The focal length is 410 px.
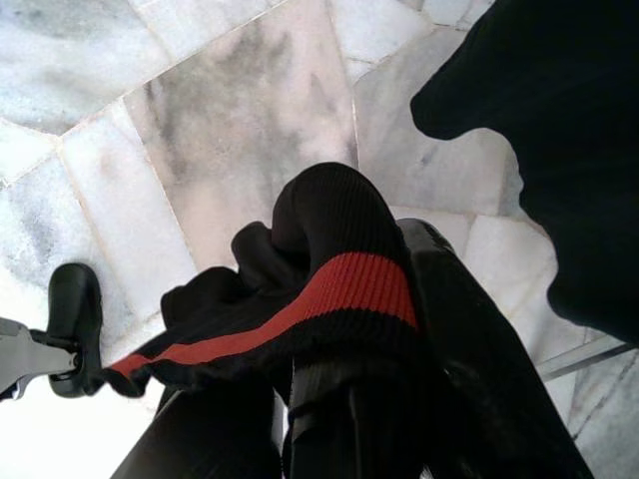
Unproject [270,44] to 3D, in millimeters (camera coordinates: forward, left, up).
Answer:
(638, 82, 305)

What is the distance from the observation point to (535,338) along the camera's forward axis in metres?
0.69

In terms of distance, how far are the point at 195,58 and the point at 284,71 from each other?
0.455 feet

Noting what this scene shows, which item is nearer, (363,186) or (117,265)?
(363,186)

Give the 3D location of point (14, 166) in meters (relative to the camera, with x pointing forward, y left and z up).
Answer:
(0.599, 0.459, 0.106)

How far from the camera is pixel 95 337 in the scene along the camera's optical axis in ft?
1.95

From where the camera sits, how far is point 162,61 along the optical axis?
62.1 centimetres

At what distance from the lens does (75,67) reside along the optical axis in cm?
60.9

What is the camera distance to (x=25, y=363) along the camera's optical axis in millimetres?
483

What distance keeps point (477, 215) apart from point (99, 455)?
699 mm

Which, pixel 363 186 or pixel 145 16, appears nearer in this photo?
pixel 363 186

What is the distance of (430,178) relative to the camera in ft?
2.17

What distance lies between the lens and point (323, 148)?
25.29 inches

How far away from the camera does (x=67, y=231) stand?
60.3cm

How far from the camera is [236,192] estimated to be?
627 mm

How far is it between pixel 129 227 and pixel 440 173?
0.50m

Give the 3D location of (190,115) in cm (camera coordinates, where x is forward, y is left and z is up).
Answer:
(62.3, 20.4, 18.8)

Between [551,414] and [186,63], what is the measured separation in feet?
2.23

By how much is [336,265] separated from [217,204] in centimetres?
58.2

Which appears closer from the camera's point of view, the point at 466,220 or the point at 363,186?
the point at 363,186

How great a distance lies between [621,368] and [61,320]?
35.84 inches
